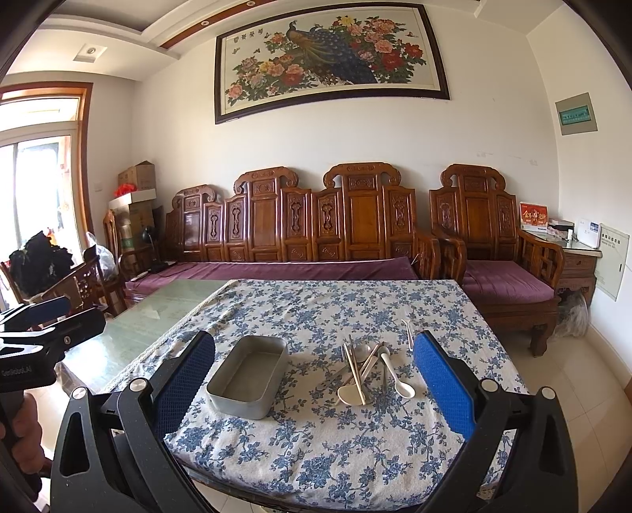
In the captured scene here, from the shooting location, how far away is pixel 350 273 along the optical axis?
1.344m

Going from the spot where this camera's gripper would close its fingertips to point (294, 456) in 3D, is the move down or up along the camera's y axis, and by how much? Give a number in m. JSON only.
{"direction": "down", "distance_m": 0.270}

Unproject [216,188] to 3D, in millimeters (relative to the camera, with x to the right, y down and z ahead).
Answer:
(-820, -650, 1840)

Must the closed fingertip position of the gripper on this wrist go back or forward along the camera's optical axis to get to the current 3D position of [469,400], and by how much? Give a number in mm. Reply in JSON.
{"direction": "back", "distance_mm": 69}

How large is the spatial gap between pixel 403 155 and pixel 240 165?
1219 millimetres

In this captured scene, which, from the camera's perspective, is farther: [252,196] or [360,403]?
[252,196]

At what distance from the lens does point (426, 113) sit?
51.70 inches

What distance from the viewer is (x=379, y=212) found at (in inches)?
60.36

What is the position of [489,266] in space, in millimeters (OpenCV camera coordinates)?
(1064, 1, 1203)

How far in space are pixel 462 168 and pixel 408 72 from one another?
799mm

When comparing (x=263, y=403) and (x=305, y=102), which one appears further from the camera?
(x=305, y=102)

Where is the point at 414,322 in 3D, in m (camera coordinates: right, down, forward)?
(0.291, 0.162, 0.652)

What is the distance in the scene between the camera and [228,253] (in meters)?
1.826

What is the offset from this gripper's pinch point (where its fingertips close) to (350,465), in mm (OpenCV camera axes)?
(54, 272, 150)

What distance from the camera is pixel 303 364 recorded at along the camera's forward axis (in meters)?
0.535

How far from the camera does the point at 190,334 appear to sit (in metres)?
0.662

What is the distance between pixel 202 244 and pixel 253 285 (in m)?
1.134

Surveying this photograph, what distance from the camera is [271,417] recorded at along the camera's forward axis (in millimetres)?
388

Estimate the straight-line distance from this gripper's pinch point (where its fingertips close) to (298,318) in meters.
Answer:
0.628

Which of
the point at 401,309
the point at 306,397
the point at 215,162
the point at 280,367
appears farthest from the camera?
the point at 215,162

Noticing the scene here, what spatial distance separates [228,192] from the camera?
6.004ft

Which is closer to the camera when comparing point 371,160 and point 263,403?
point 263,403

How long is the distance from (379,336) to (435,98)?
64.70 inches

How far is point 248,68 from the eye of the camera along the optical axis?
1430mm

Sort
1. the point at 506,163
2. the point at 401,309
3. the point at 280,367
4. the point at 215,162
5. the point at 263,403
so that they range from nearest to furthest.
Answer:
1. the point at 263,403
2. the point at 280,367
3. the point at 401,309
4. the point at 506,163
5. the point at 215,162

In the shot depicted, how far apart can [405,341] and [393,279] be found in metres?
0.687

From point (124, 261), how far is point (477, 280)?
241.3cm
